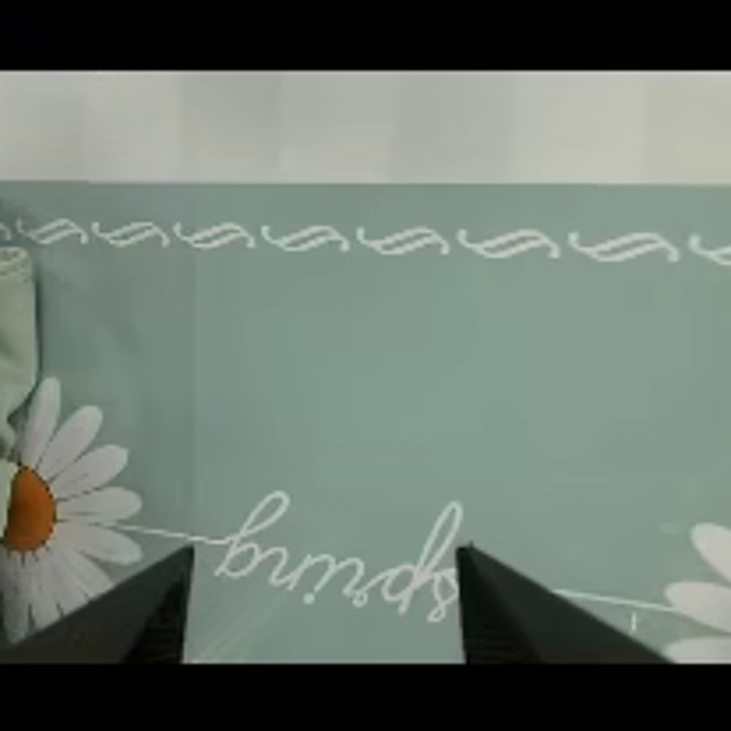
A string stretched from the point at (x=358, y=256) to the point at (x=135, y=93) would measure 11 centimeters.
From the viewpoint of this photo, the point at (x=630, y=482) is 27 centimeters away.
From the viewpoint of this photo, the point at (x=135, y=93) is 30 centimeters away.
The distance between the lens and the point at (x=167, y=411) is 32 centimeters.
